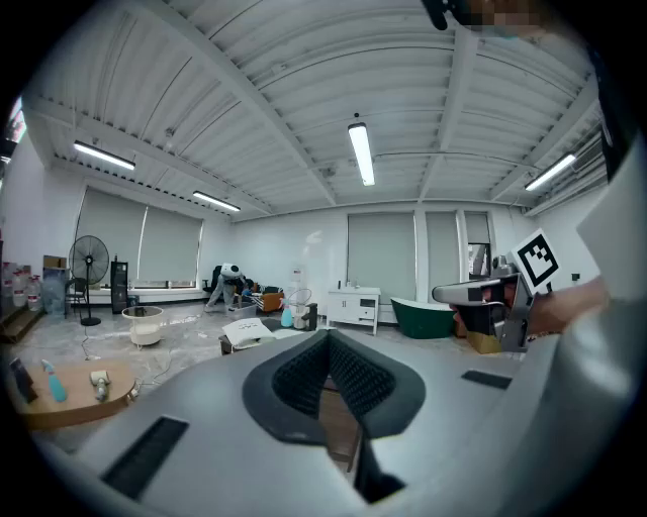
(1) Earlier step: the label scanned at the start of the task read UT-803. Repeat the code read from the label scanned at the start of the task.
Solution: The label scanned at the start read UT-803.
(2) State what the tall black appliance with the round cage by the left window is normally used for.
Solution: Blowing air to cool a room
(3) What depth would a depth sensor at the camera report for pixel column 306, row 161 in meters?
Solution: 1.98 m
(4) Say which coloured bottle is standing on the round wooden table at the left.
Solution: A teal spray bottle is standing on the round wooden table.
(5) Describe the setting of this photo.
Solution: A large indoor room with white walls
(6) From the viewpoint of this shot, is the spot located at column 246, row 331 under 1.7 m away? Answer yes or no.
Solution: Yes
